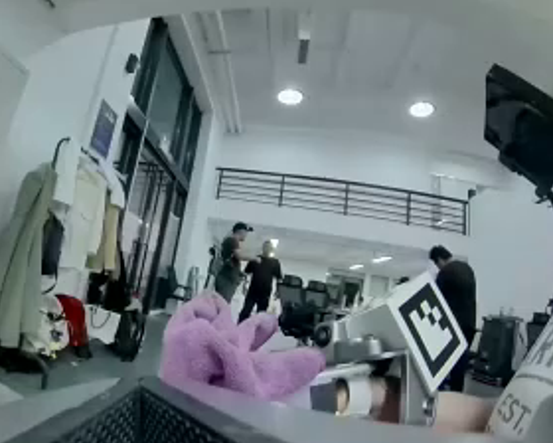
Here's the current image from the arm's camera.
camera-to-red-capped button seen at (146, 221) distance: Not in frame
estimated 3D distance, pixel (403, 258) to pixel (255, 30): 18.8 feet
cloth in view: True
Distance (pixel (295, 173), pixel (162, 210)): 11.0 feet
